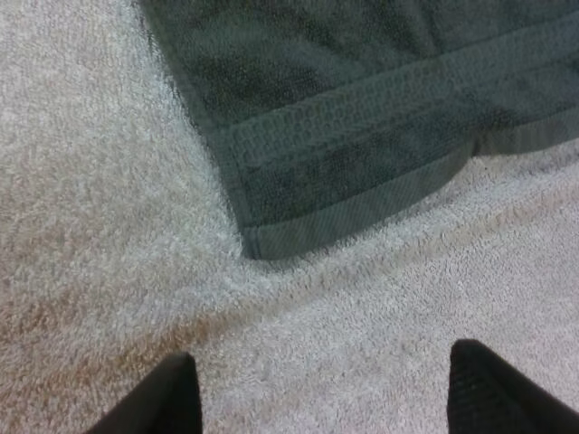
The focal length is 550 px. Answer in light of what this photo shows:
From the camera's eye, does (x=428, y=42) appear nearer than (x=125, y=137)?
No

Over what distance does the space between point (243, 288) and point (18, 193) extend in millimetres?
104

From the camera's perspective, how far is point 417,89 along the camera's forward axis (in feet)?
0.958

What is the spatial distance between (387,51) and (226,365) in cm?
17.8

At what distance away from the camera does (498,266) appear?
29.6 cm

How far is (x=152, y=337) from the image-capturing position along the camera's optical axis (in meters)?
0.243

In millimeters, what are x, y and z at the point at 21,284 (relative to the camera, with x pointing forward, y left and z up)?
(231, 116, -24)

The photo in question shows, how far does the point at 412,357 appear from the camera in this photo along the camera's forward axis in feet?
0.909

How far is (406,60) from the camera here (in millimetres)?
292

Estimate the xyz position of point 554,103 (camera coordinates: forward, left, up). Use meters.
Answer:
(0.315, -0.144, 0.070)

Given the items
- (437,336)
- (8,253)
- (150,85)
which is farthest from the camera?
(437,336)

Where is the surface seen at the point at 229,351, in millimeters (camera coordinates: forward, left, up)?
(252, 33, -57)

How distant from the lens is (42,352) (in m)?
0.231

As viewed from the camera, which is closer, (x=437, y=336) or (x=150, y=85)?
(x=150, y=85)

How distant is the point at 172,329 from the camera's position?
246 millimetres

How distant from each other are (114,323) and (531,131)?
0.787 ft

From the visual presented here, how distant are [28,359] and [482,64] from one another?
0.878 ft

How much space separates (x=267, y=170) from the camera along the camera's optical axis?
26.4 cm

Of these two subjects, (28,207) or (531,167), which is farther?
(531,167)

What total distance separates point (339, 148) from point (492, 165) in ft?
0.290

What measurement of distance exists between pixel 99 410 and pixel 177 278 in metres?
0.063

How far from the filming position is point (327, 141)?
10.79 inches

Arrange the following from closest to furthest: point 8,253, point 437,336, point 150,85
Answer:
point 8,253
point 150,85
point 437,336
